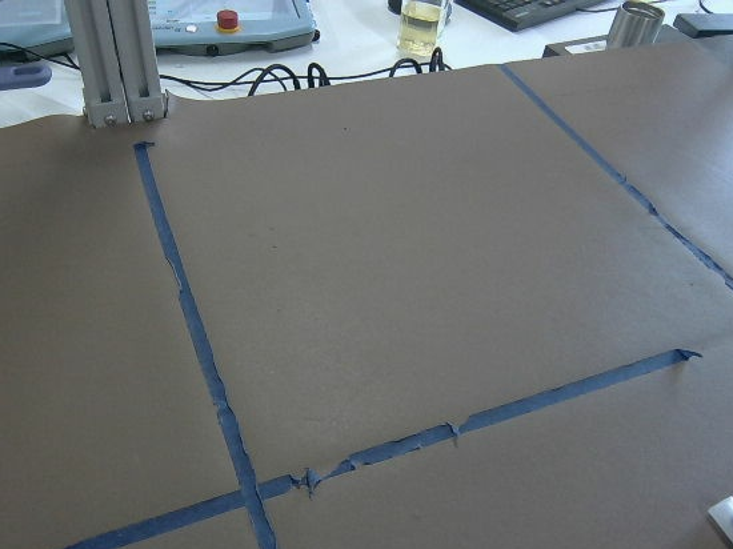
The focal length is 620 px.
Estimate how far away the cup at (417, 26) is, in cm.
86.8
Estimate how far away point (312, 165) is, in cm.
53.7
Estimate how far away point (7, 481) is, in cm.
33.0
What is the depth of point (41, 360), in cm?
38.3
